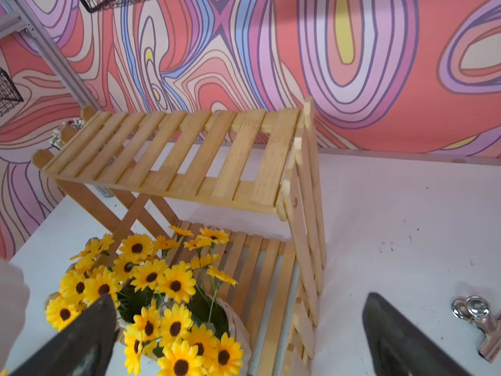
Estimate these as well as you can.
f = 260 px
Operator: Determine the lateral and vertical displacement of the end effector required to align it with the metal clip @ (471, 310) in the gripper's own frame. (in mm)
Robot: Right: 286 mm, down: 211 mm
